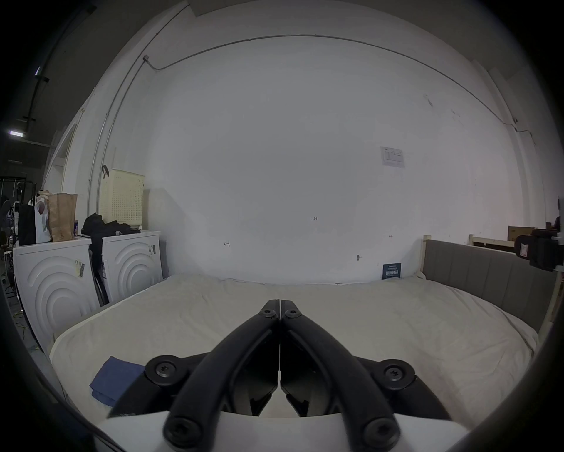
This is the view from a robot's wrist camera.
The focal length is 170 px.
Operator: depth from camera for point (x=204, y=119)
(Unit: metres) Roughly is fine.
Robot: The camera is 1.19 m from point (x=204, y=119).
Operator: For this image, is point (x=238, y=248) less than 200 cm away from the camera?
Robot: yes
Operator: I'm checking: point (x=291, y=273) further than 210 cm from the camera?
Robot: no
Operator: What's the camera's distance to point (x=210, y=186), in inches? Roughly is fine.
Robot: Depth: 47 in.
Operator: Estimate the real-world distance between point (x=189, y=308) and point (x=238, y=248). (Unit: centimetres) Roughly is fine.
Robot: I'd say 60 cm.
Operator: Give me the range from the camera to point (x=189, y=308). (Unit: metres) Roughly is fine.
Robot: Approximately 0.66 m.
